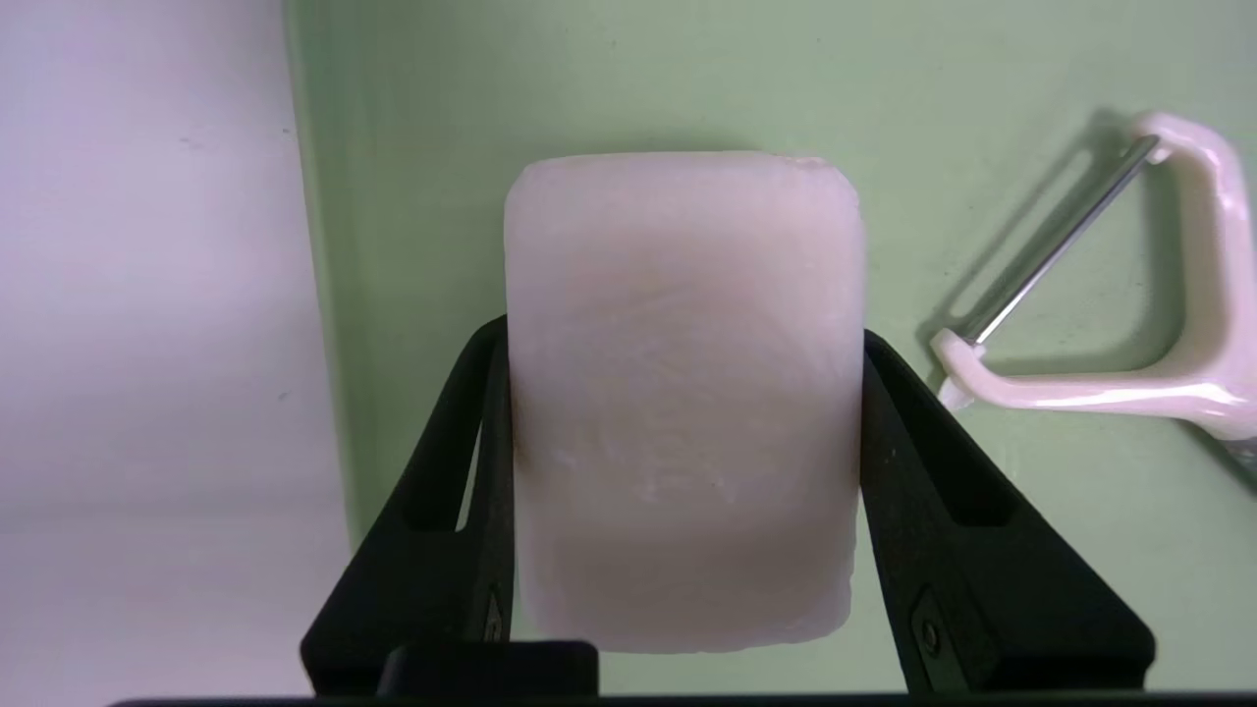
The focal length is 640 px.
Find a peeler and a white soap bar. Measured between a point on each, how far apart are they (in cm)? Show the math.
Peeler: at (1198, 386), depth: about 12.7 cm
White soap bar: at (687, 251), depth: about 10.7 cm
Difference across the image: about 10.8 cm
Depth difference = 12.7 - 10.7 = 2.0 cm
Distance = sqrt(difference across the image^2 + depth difference^2) = sqrt(10.8^2 + 2.0^2) = 11.0 cm
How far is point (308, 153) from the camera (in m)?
0.143
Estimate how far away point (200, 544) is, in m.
0.154
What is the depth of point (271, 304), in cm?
14.7
